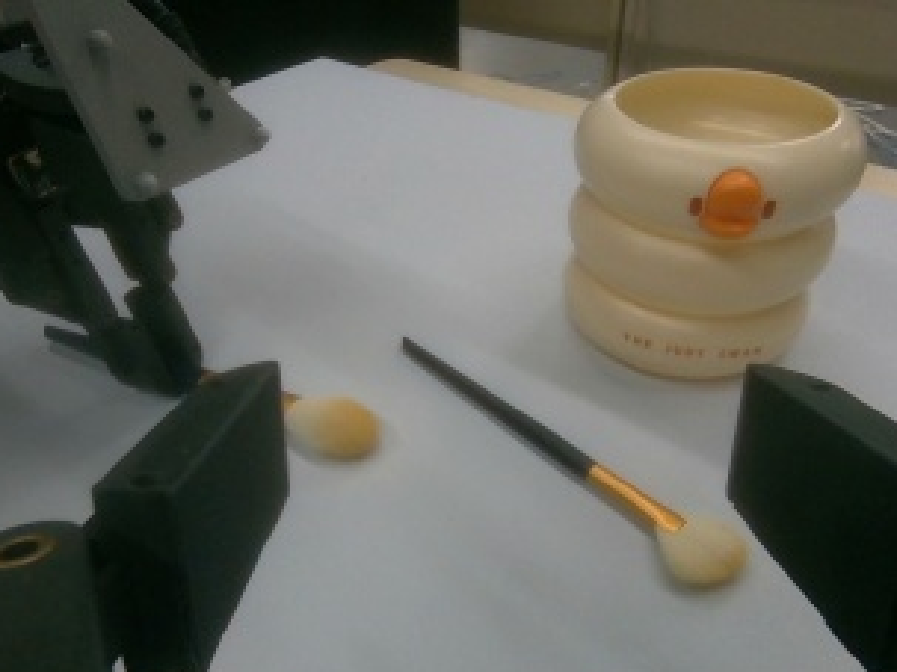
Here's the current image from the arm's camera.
Query: Would it be wrong to say the gold ferrule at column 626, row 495 is in the left half of the picture?
Result: yes
Query: If this photo were flipped top to bottom, which half would the gold ferrule appear in, right or left?
Result: right
Query: If the hand sits mid-frame, which side of it, left or right, has more room to spare because of the cream ribbed holder at column 723, row 152?
Result: left
Query: If you counted objects on each side of the photo's vertical midline, which side's count, left or right, would leave out the cream ribbed holder at column 723, row 152?
Result: left
